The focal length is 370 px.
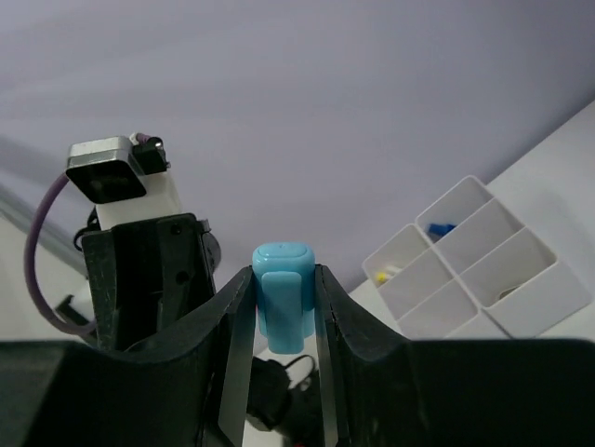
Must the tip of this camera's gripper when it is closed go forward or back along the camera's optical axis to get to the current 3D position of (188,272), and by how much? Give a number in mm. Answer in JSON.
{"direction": "forward", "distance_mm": 90}

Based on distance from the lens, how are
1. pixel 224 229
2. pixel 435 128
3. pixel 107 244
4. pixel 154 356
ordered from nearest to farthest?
pixel 154 356, pixel 107 244, pixel 435 128, pixel 224 229

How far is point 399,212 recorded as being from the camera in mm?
728

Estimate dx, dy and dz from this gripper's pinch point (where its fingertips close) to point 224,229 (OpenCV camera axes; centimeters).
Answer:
(-15.1, -1.2, 61.8)

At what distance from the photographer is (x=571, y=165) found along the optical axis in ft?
1.79

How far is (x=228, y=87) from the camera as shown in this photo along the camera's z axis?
2.122 feet

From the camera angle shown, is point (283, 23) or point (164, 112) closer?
point (283, 23)

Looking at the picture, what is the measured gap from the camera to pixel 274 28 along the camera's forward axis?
604mm

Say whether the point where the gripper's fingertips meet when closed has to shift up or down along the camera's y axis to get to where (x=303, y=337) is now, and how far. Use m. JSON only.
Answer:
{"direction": "down", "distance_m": 0.024}

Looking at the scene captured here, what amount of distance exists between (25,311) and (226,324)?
1.08 meters

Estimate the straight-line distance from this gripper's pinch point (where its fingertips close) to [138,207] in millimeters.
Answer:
164

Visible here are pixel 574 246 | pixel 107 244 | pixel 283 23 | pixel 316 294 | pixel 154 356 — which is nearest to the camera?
pixel 154 356

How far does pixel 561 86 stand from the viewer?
2.017ft

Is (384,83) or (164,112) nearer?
(384,83)

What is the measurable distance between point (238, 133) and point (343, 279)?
0.38 metres

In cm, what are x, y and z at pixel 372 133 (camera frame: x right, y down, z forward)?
(13.3, -16.8, 66.7)

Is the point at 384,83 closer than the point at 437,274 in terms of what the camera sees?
No

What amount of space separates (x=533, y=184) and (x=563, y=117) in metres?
0.16

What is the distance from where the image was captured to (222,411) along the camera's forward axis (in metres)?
0.08

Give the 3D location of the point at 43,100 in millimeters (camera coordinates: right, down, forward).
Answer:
(-477, -234, 676)

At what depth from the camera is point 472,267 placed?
1.392 feet

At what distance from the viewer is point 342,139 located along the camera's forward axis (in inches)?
26.54

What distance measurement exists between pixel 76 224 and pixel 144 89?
1.155 ft

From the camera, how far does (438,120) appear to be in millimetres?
650

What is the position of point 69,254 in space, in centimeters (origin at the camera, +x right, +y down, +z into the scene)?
(-51.7, 6.4, 81.9)

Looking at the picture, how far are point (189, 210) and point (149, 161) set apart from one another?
0.52 metres

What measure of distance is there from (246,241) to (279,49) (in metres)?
0.37
